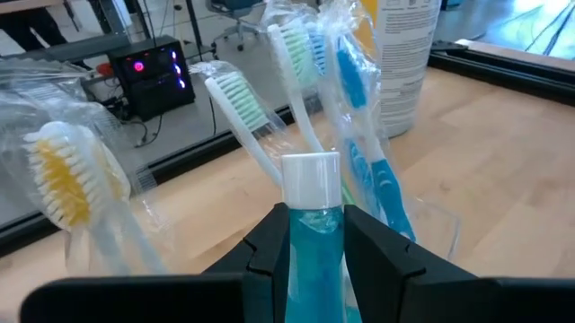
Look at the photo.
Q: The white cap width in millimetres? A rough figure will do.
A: 20 millimeters
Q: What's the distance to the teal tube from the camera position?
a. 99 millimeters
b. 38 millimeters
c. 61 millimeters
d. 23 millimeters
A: a. 99 millimeters
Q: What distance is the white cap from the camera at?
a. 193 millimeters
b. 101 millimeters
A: b. 101 millimeters
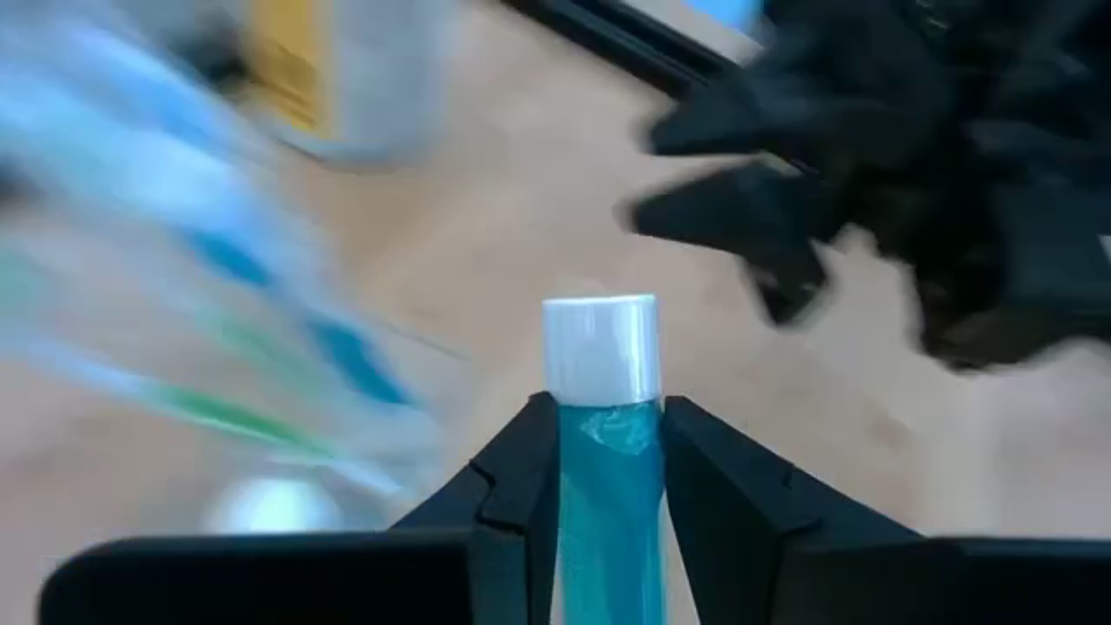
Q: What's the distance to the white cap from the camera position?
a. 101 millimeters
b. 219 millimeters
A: a. 101 millimeters
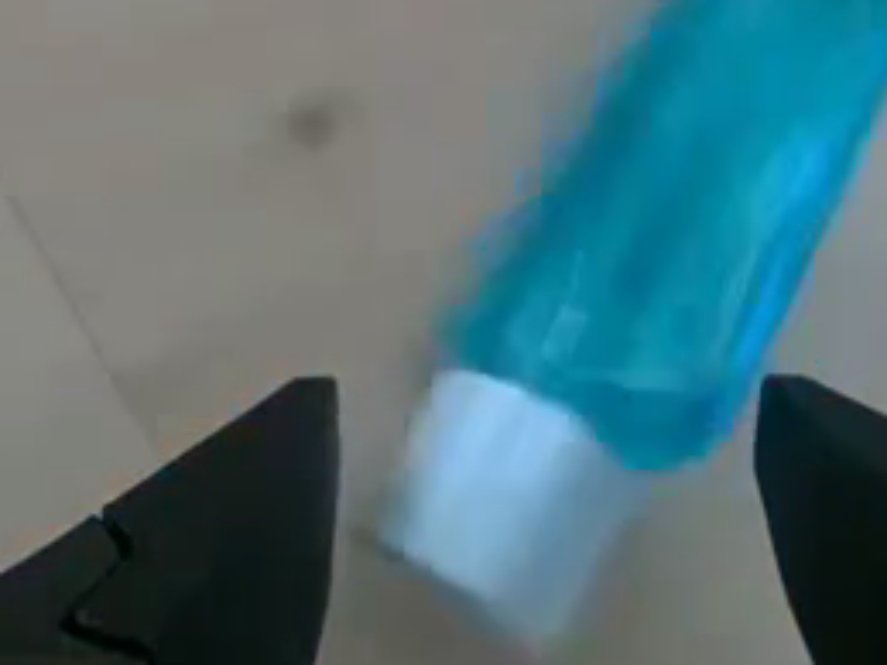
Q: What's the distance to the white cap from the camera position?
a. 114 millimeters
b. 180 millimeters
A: a. 114 millimeters
